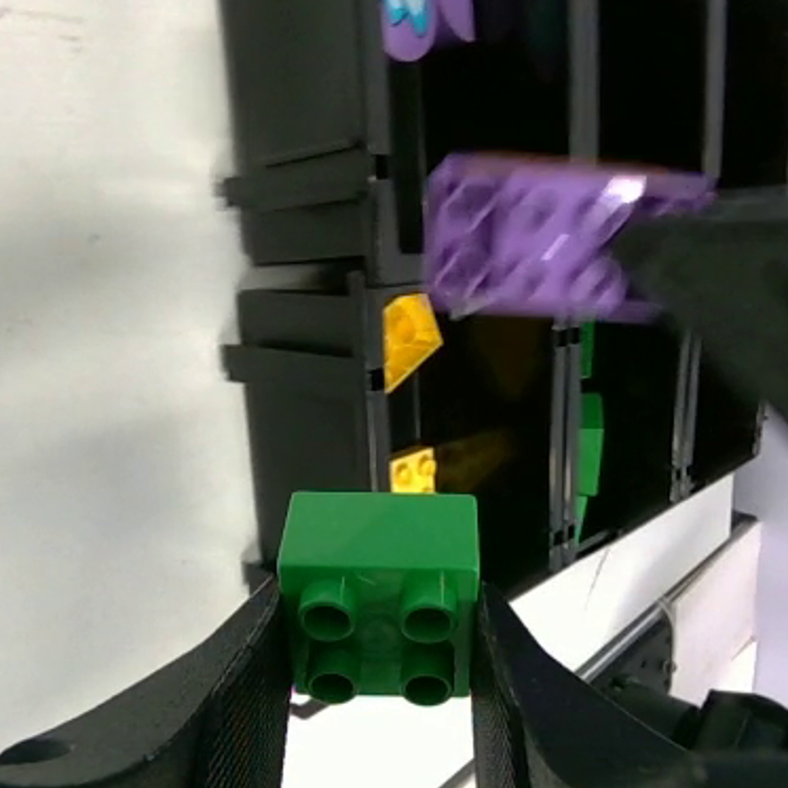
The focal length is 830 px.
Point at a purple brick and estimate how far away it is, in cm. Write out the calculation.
Position in the image: (556, 241)
Endpoints: (564, 319), (570, 161)
Size in pixels = √((570 - 564)² + (319 - 161)²) = 158 px
Actual size ≈ 3.6 cm
Distance = focal length × actual size / size in pixels = 830 × 3.6 / 158 = 18.9 cm
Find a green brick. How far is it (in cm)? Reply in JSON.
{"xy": [374, 554], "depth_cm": 12.7}
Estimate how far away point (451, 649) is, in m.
0.134
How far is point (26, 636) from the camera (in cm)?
27.5
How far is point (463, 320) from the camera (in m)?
0.371
